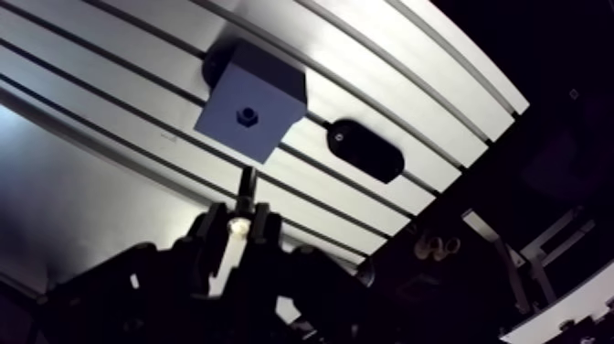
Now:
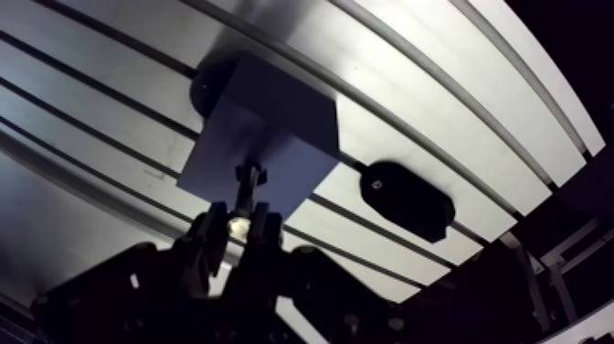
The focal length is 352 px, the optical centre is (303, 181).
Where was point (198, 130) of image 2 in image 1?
[205, 99]
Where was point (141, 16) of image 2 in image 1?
[166, 13]
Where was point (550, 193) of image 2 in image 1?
[487, 147]
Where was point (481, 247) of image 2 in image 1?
[433, 197]
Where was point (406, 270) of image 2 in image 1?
[373, 220]
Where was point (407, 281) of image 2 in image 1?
[375, 231]
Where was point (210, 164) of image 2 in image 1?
[219, 111]
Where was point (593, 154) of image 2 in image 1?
[520, 113]
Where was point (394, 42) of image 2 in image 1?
[346, 30]
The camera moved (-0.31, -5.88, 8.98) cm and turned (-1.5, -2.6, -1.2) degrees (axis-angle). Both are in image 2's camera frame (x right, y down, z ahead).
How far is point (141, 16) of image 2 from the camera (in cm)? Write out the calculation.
In image 1: (166, 13)
Lens distortion: too large to triangulate
Estimated depth ≈ 20.5 cm
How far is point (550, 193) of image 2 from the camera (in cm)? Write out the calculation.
In image 1: (487, 147)
Lens distortion: too large to triangulate
Estimated depth ≈ 29.3 cm
